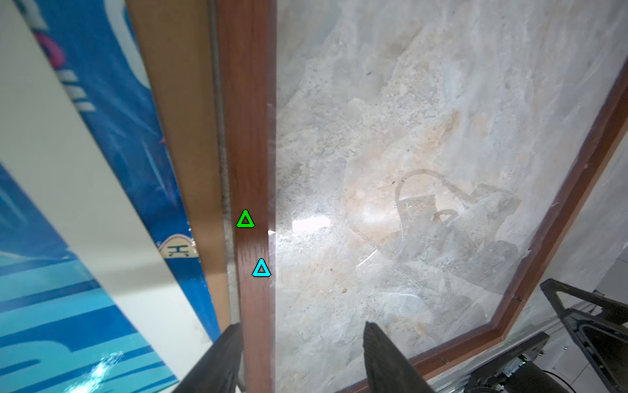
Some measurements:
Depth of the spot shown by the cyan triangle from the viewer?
Looking through the camera, the spot shown by the cyan triangle is about 0.112 m away.
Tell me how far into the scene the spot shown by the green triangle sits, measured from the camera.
The z-distance from the camera to the spot shown by the green triangle is 0.099 m.
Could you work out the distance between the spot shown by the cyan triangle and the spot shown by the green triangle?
The Euclidean distance from the spot shown by the cyan triangle to the spot shown by the green triangle measures 0.027 m.
